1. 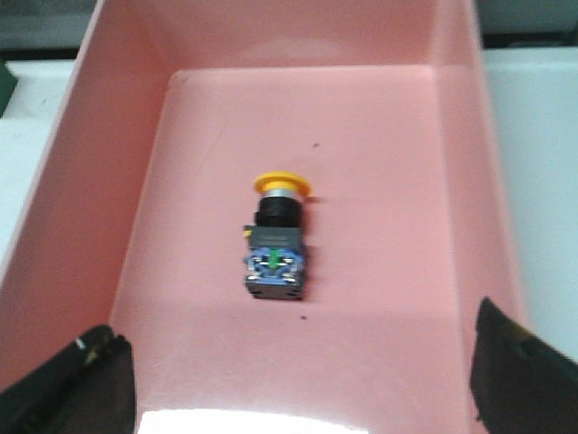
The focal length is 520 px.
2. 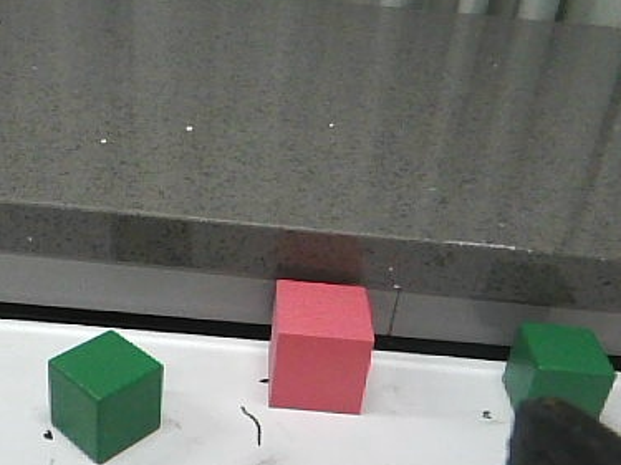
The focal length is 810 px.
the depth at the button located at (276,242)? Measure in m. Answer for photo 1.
0.320

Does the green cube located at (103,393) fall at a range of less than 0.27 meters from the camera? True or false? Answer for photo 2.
False

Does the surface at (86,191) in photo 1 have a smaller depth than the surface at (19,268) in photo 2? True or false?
True

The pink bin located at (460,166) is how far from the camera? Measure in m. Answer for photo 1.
0.316

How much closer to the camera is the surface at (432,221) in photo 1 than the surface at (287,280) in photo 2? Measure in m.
0.203

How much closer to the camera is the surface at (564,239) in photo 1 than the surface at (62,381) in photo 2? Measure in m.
0.112

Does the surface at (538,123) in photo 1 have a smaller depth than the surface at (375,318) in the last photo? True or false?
True

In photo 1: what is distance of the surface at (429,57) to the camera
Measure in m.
0.405

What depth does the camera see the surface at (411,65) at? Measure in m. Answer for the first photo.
0.416

